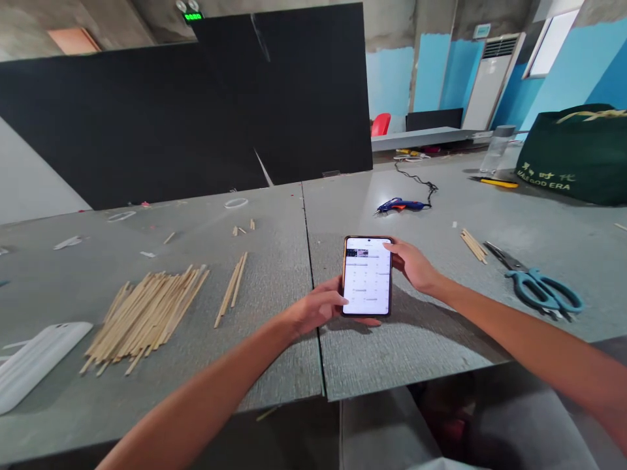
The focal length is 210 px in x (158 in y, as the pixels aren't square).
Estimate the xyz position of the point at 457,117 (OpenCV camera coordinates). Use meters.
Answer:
(2.764, -2.998, 3.688)

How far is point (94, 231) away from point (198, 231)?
1.403 ft

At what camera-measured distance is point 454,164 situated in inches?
33.15

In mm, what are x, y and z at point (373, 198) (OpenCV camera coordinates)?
(206, -164, 704)

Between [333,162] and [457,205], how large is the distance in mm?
556

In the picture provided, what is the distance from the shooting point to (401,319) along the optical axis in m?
0.332

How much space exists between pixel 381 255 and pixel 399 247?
1.58 inches

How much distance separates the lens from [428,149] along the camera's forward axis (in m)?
1.037

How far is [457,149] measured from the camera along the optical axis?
3.351 feet

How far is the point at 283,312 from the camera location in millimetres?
316

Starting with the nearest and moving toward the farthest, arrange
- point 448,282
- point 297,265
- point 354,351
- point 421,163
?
point 448,282 < point 354,351 < point 297,265 < point 421,163

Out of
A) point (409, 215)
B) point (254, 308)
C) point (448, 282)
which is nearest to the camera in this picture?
point (448, 282)

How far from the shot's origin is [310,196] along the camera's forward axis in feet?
2.653

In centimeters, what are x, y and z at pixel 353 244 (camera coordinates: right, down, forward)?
(6.5, 2.1, 33.3)

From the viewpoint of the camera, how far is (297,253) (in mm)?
536

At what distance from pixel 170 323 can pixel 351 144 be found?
909mm

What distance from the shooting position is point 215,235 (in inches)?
27.36

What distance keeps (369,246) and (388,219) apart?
0.298 meters

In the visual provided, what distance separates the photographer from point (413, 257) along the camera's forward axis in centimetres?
28.1

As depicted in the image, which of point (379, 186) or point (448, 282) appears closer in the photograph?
point (448, 282)

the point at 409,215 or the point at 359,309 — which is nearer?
the point at 359,309

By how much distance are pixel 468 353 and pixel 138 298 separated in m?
0.627

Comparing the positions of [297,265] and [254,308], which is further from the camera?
[297,265]
